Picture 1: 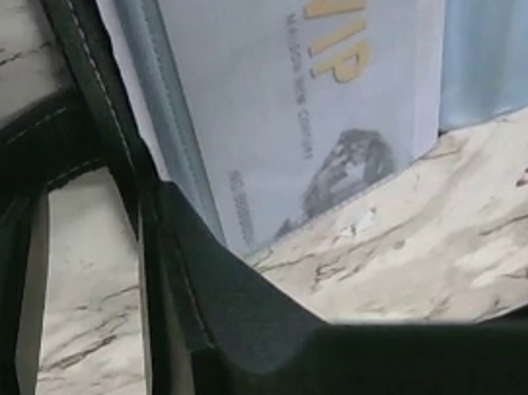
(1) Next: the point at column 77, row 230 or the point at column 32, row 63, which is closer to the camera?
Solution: The point at column 32, row 63.
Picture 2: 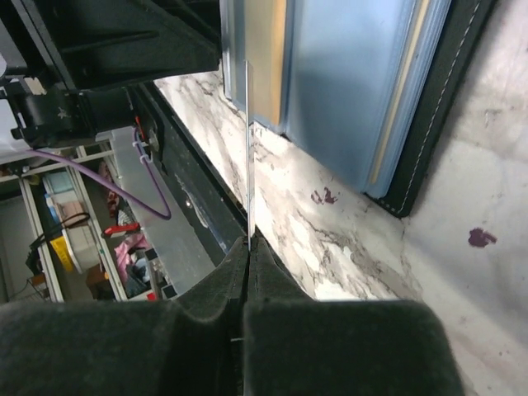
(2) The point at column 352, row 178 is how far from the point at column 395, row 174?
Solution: Roughly 2.0 cm.
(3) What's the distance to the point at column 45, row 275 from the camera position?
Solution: Roughly 201.2 cm.
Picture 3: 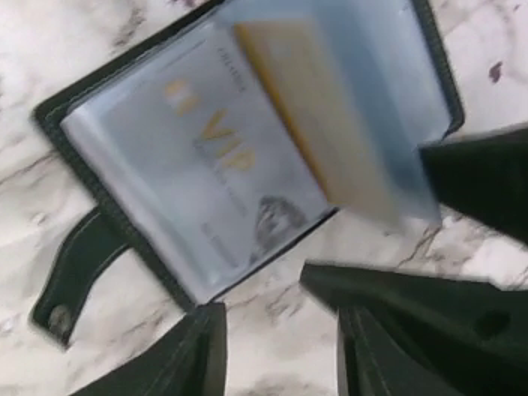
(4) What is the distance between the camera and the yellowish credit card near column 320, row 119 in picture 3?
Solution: Roughly 22.1 cm.
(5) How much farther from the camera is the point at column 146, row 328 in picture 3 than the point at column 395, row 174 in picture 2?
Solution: 12.2 cm.
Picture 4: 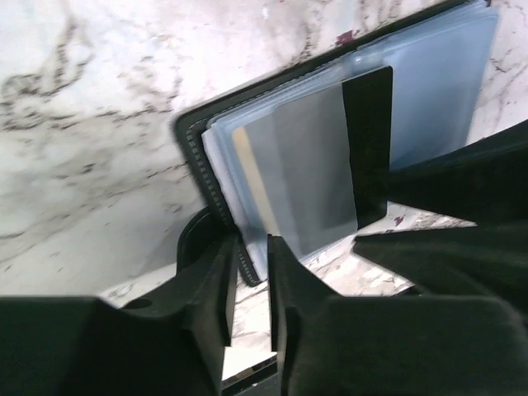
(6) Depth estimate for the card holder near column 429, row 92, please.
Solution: Roughly 15.3 cm.
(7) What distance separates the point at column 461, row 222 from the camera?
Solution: Roughly 26.1 cm.
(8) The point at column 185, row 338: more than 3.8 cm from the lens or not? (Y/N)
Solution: Y.
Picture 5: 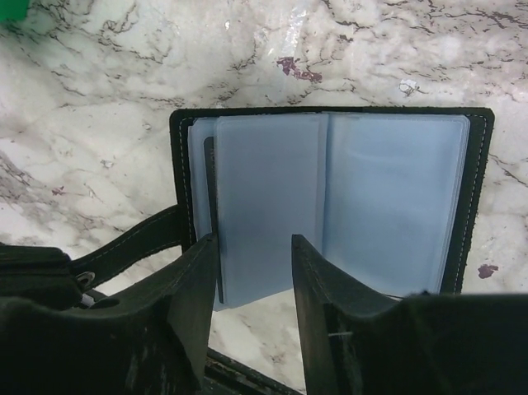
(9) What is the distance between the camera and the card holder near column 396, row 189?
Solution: Roughly 16.4 cm.
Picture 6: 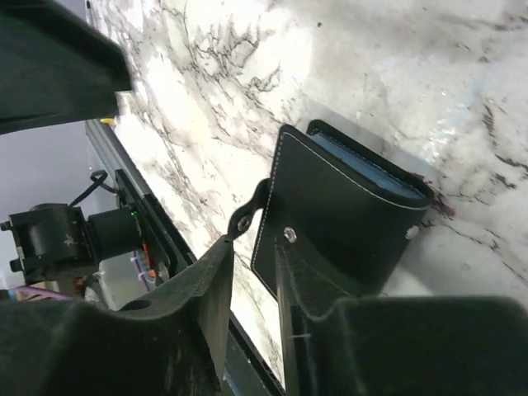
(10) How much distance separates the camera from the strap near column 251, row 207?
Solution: Roughly 18.1 cm.
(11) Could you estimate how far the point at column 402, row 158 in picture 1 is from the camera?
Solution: Roughly 17.6 cm.
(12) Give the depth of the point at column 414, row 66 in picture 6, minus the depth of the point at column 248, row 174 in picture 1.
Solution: -2.9 cm.
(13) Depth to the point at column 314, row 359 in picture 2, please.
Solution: Roughly 3.0 cm.
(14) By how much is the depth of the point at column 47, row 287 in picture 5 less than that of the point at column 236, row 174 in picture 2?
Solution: 17.3 cm.
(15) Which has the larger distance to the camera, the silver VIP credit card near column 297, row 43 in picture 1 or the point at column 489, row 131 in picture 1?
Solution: The point at column 489, row 131 in picture 1.
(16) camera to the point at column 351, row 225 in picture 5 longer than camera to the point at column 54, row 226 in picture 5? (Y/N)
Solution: N.
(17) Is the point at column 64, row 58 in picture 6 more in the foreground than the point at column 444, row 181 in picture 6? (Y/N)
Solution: Y.
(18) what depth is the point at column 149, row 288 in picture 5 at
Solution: Roughly 8.5 cm.
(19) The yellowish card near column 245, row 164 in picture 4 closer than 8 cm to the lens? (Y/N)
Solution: N.
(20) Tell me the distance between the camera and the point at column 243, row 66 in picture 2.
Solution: Roughly 18.9 cm.
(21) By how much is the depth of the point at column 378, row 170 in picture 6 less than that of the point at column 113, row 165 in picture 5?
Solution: 8.6 cm.
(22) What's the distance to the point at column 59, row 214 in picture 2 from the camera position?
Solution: Roughly 220.0 cm.
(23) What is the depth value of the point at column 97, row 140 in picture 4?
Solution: Roughly 10.5 cm.
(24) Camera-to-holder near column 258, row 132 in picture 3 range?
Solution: Roughly 23.4 cm.
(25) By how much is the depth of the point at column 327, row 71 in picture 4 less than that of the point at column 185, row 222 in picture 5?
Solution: 2.2 cm.
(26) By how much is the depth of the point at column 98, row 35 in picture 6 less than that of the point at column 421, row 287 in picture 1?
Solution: 15.2 cm.
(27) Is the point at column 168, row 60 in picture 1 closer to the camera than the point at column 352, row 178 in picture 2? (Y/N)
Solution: Y.
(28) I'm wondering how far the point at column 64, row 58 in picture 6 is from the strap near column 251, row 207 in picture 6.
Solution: Roughly 11.1 cm.
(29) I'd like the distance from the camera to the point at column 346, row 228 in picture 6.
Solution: Roughly 14.0 cm.
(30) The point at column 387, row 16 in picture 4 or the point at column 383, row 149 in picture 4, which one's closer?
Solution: The point at column 387, row 16 in picture 4.
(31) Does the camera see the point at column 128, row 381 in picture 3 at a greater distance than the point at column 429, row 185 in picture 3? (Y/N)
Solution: N.
